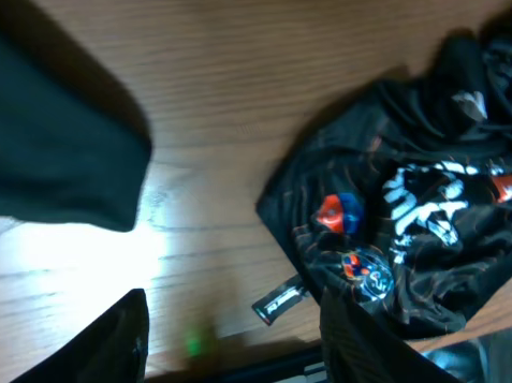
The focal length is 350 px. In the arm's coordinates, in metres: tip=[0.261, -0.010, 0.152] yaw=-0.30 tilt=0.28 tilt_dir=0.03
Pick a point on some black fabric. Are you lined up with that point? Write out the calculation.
Black fabric: pixel (6, 150)
Going straight down, the gripper lands at: (171, 161)
Gap right in the picture ≈ -0.102 m
Gap up in the picture ≈ 0.015 m
Picture right, in the arm's axes = (cos(yaw), sin(yaw)) = (cos(-0.30), sin(-0.30)) = (0.955, -0.296)
Picture up, in the arm's axes = (-sin(yaw), cos(yaw)) = (0.296, 0.955)
Move = gap right × picture right + gap up × picture up = -0.102 × (0.955, -0.296) + 0.015 × (0.296, 0.955) = (-0.093, 0.045) m
New position = tip + move = (0.261, -0.010) + (-0.093, 0.045) = (0.168, 0.035) m
Distance to move = √((-0.093)² + 0.045²) = 0.103 m
Lined up (within 0.02 m)? 0.103 ≥ 0.02, so no
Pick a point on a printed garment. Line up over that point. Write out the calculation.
Printed garment: pixel (418, 201)
Going straight down, the gripper lands at: (171, 161)
Gap right in the picture ≈ 0.188 m
Gap up in the picture ≈ -0.036 m
Picture right, in the arm's axes = (cos(yaw), sin(yaw)) = (cos(-0.30), sin(-0.30)) = (0.955, -0.296)
Picture up, in the arm's axes = (-sin(yaw), cos(yaw)) = (0.296, 0.955)
Move = gap right × picture right + gap up × picture up = 0.188 × (0.955, -0.296) + (-0.036) × (0.296, 0.955) = (0.169, -0.090) m
New position = tip + move = (0.261, -0.010) + (0.169, -0.090) = (0.430, -0.100) m
Distance to move = √(0.169² + (-0.090)²) = 0.191 m
Lined up before moving (within 0.02 m)? 0.191 ≥ 0.02, so no
